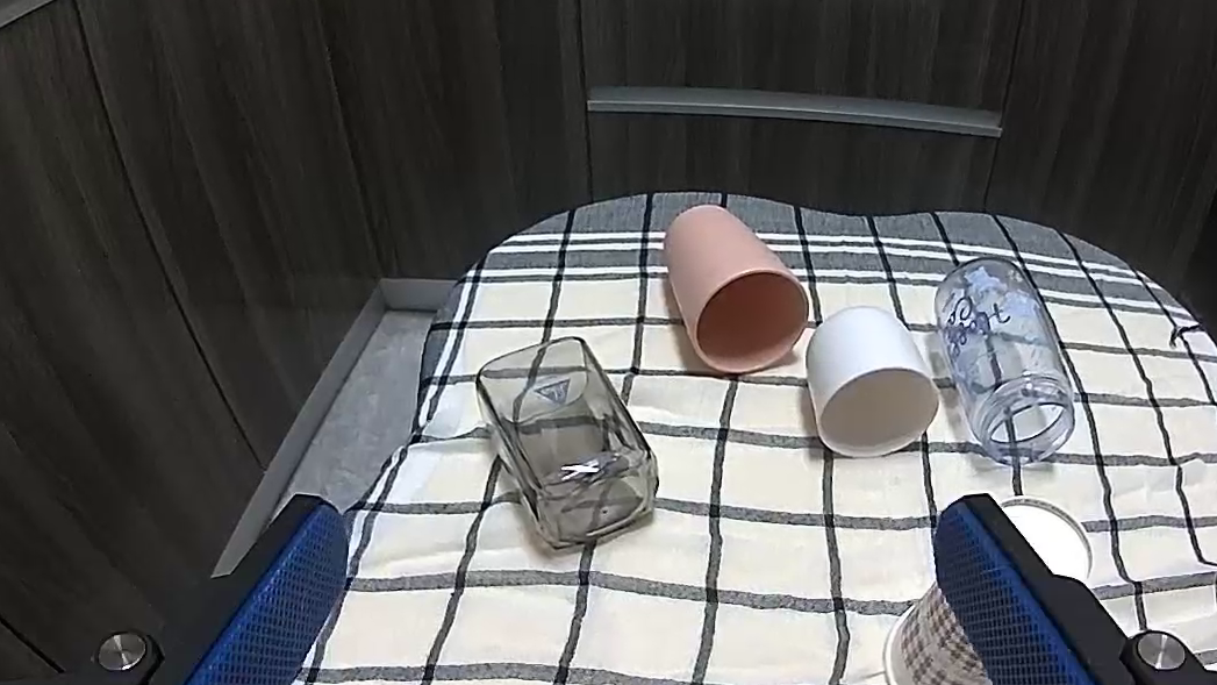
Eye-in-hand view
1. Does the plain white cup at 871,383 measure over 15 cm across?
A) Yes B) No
B
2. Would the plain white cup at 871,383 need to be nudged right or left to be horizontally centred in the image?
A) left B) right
A
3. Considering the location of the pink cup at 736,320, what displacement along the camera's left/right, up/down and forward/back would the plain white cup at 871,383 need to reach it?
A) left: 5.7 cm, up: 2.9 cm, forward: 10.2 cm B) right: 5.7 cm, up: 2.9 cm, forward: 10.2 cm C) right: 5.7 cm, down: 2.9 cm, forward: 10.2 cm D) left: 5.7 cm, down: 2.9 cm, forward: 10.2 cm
A
